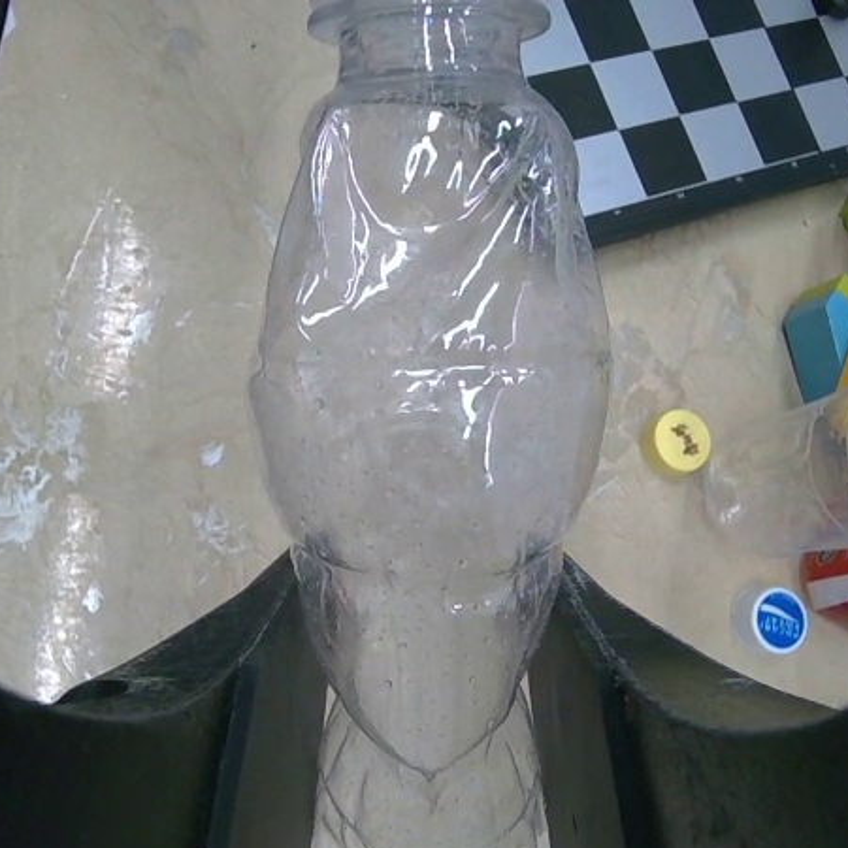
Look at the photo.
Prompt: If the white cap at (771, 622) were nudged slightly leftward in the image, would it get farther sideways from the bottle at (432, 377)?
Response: no

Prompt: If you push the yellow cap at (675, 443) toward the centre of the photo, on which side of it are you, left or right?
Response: right

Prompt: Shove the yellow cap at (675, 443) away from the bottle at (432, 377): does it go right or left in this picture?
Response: right

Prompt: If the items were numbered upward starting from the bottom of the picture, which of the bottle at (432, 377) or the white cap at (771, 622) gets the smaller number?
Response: the white cap

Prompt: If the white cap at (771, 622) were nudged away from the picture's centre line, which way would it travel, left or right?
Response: right

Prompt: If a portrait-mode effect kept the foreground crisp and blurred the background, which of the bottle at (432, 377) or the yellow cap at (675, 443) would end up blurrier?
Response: the yellow cap

